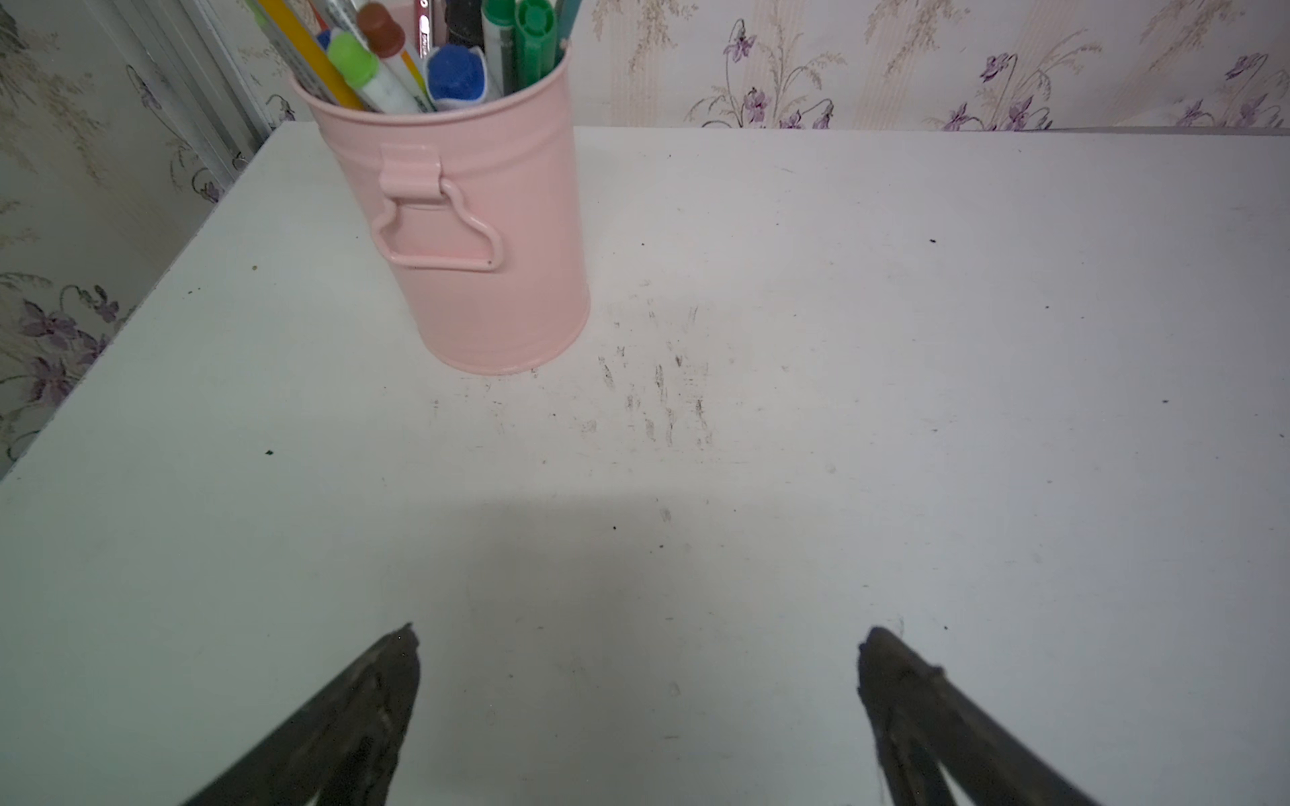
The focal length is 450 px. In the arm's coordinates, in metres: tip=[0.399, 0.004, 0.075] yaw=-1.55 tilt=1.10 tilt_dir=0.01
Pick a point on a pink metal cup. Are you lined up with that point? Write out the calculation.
Pink metal cup: pixel (482, 230)
Going straight down, the gripper lands at: (636, 690)
Error right in the image ≈ -0.054 m
Error up in the image ≈ 0.124 m
Image right, in the arm's axes = (cos(yaw), sin(yaw)) = (cos(-1.55), sin(-1.55)) = (0.021, -1.000)
Image up, in the arm's axes = (-sin(yaw), cos(yaw)) = (1.000, 0.021)
Move = error right × image right + error up × image up = -0.054 × (0.021, -1.000) + 0.124 × (1.000, 0.021) = (0.123, 0.057) m
New position = tip + move = (0.399, 0.004) + (0.123, 0.057) = (0.522, 0.061) m
Length of the move = √(0.123² + 0.057²) = 0.136 m
Lined up (within 0.02 m)? 0.136 ≥ 0.02, so no
